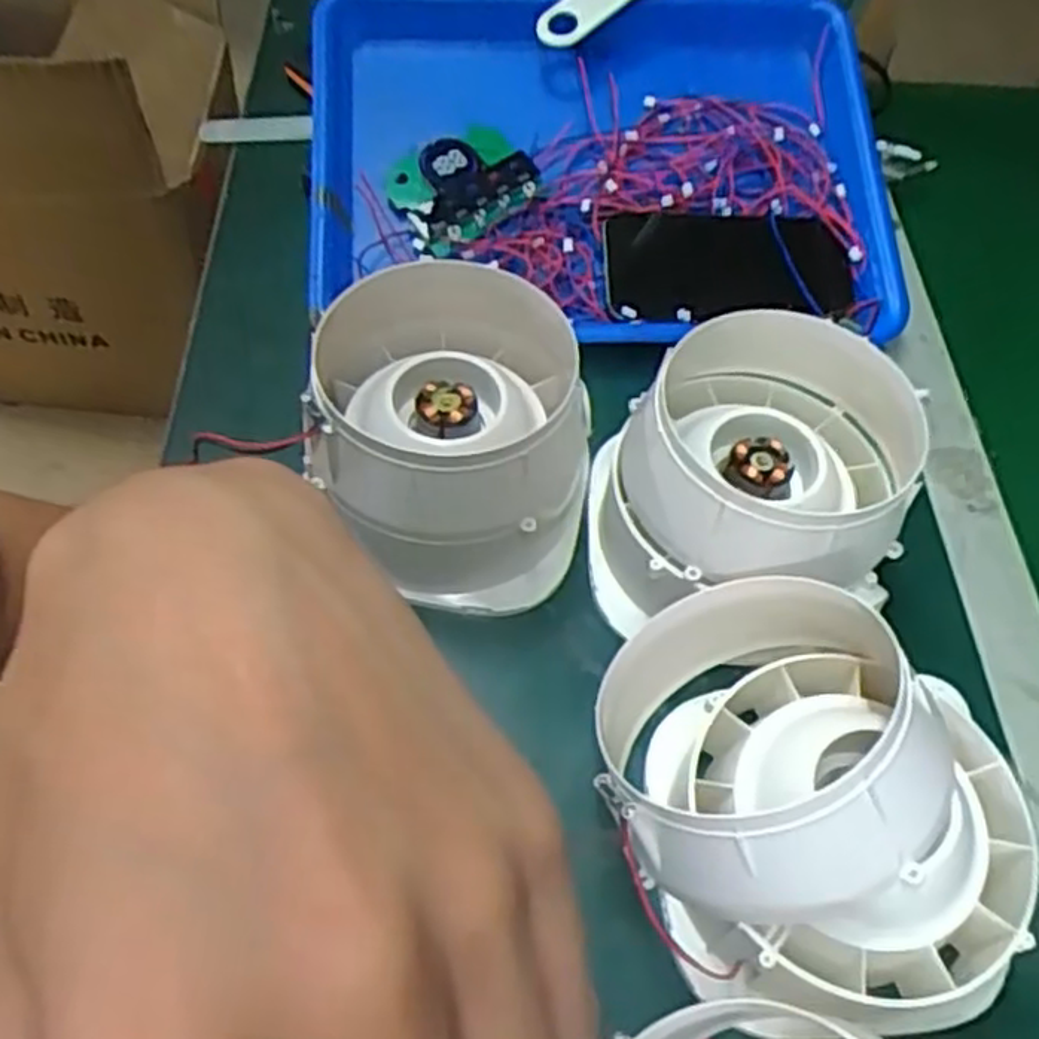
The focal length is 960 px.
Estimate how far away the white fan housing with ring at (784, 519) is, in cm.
43.9
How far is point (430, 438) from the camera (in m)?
0.40
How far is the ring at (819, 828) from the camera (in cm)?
35.9
